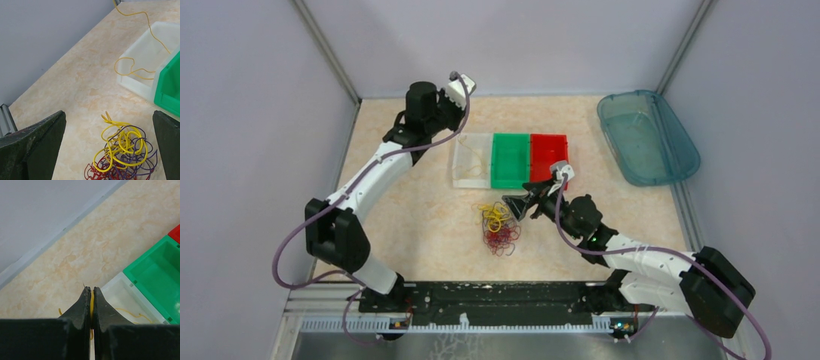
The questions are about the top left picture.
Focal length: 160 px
**distance from camera to the surface at [127, 117]?
(a) 66.7cm
(b) 35.9cm**
(b) 35.9cm

**depth from camera for the surface at [164, 121]
(a) 11.1cm
(b) 22.7cm
(c) 5.5cm**
(a) 11.1cm

**If I'm looking through this camera, how far away is the surface at [163, 137]?
(a) 16.0cm
(b) 11.3cm**
(b) 11.3cm

**The surface at [169, 124]: more than 20cm from the lens or not?
(a) No
(b) Yes**
(a) No

**How far from the camera would you say the surface at [21, 20] is?
(a) 34.2cm
(b) 17.8cm
(c) 126.7cm
(d) 65.9cm**
(d) 65.9cm

